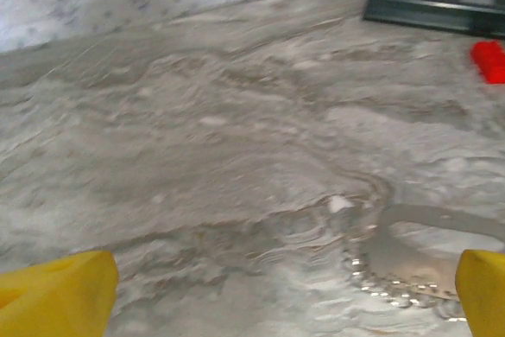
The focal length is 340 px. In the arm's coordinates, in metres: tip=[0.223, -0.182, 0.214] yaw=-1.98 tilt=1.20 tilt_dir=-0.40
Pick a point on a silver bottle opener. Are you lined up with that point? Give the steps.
Silver bottle opener: at (401, 274)
Spot straight below the gripper: below the picture
Gap right in the picture ≈ 0.094 m
Gap up in the picture ≈ 0.075 m
Picture right, in the arm's axes = (cos(yaw), sin(yaw)) = (cos(-1.98), sin(-1.98)) = (-0.398, -0.917)
Picture up, in the arm's axes = (-sin(yaw), cos(yaw)) = (0.917, -0.398)
Move = gap right × picture right + gap up × picture up = 0.094 × (-0.398, -0.917) + 0.075 × (0.917, -0.398) = (0.031, -0.116) m
Target = tip + move = (0.223, -0.182) + (0.031, -0.116) = (0.254, -0.298) m
Distance to move = √(0.031² + (-0.116)²) = 0.120 m
Lined up (within 0.02 m)? 0.120 ≥ 0.02, so no
